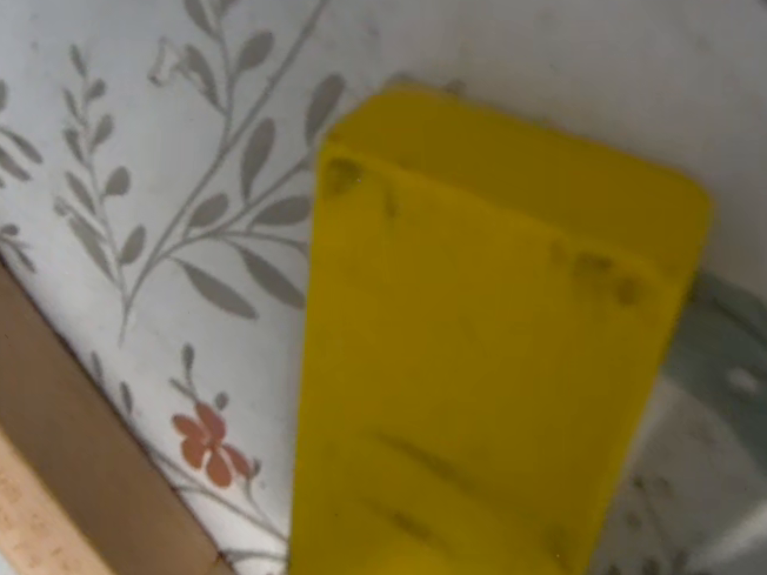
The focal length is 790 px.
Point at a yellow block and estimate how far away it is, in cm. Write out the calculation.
Position in the image: (461, 497)
Opposite edges: (298, 435), (594, 541)
Span in the image = sqrt((594 - 298)^2 + (541 - 435)^2) = 314 px
Real span ≈ 2.9 cm
Distance from the camera = focal length * real span / span in the image = 790 * 2.9 / 314 = 7.3 cm
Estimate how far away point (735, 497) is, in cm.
7.6
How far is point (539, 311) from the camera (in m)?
0.062
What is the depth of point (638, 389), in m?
0.062
